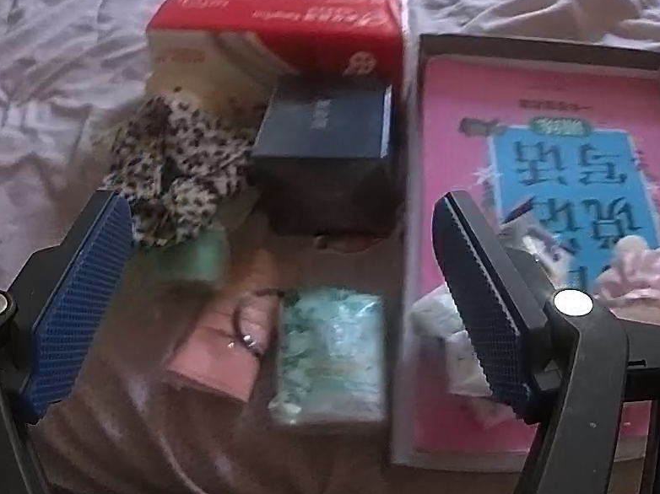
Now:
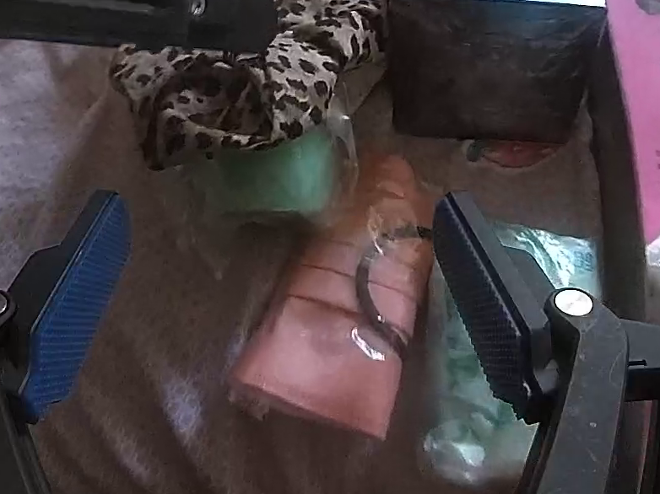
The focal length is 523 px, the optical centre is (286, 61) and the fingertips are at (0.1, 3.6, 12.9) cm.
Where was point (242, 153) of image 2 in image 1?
[164, 250]
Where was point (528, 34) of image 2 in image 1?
[339, 176]
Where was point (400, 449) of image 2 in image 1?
[258, 409]
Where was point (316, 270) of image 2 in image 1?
[212, 312]
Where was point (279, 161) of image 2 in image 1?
[190, 252]
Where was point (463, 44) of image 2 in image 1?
[301, 182]
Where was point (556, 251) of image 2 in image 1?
[353, 301]
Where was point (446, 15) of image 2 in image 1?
[286, 166]
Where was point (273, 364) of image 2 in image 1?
[187, 362]
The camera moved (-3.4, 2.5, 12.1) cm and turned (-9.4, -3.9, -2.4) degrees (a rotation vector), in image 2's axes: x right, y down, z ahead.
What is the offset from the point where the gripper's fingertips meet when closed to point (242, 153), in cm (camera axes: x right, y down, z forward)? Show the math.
Match in image 1: (164, 250)
Lens distortion: too large to triangulate
Depth by eye ≈ 14.3 cm
Right of the camera = (x − centre x) × depth / focal length = (242 − 286) × 14.3 / 523 = -1.2 cm
Down from the camera = (y − centre y) × depth / focal length = (153 − 61) × 14.3 / 523 = 2.5 cm
From the fingertips = (right, down, depth) − fingertips = (-1.2, 2.5, 14.3) − (0.1, 3.6, 12.9) = (-1.3, -1.1, 1.4) cm
Would closing now pinch that exact spot? no
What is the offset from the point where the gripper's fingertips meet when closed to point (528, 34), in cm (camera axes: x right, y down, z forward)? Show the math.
Match in image 1: (339, 176)
Lens distortion: too large to triangulate
Depth by eye ≈ 15.9 cm
Right of the camera ≈ 8.0 cm
Down from the camera ≈ -0.9 cm
From the fingertips = (right, down, depth) − fingertips = (8.0, -0.9, 15.9) − (0.1, 3.6, 12.9) = (7.9, -4.5, 3.0) cm
Would closing now pinch that exact spot? no
